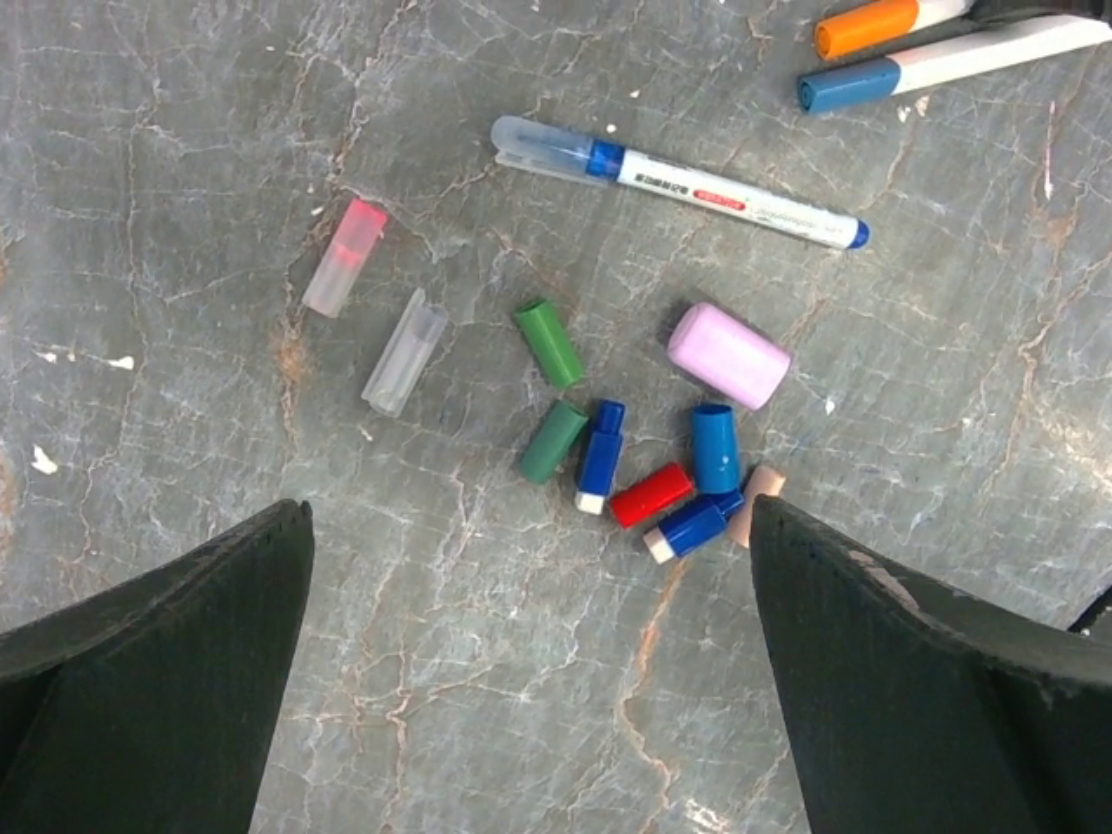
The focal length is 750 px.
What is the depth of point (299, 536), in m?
0.140
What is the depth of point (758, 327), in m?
0.276
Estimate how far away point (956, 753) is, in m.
0.075
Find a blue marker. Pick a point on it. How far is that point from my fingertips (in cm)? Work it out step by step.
Where the fingertips would meet: pixel (528, 513), depth: about 14.9 cm
Blue marker: pixel (555, 152), depth: about 24.3 cm
Forward = object depth - fingertip depth = 24.3 - 14.9 = 9.4 cm
Right of the fingertips: about 0.7 cm
Down from the fingertips: about -10.5 cm
Distance = sqrt(forward^2 + right^2 + down^2) = sqrt(9.4^2 + 0.7^2 + (-10.5)^2) = 14.1 cm
